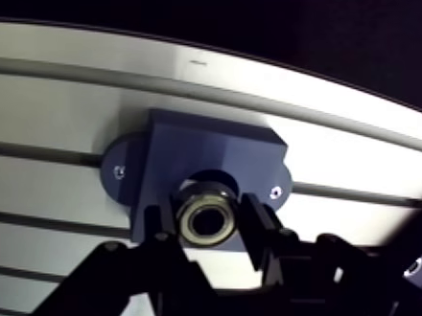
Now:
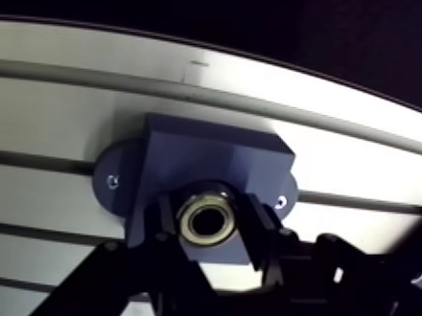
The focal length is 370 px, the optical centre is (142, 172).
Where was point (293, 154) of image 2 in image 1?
[285, 146]
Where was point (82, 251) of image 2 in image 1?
[90, 243]
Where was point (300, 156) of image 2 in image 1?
[292, 148]
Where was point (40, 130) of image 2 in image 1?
[52, 125]
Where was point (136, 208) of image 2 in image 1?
[141, 199]
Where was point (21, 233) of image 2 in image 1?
[31, 223]
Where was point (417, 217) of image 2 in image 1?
[410, 210]
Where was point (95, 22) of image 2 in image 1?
[103, 25]
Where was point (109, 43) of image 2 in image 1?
[116, 44]
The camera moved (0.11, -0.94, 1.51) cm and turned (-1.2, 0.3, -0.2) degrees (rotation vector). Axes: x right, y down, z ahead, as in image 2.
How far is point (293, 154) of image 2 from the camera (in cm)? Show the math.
Match in image 1: (285, 146)
Lens distortion: too large to triangulate
Depth by eye: about 17.5 cm
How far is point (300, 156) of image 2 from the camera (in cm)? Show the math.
Match in image 1: (292, 148)
Lens distortion: too large to triangulate
Depth by eye: about 20.3 cm
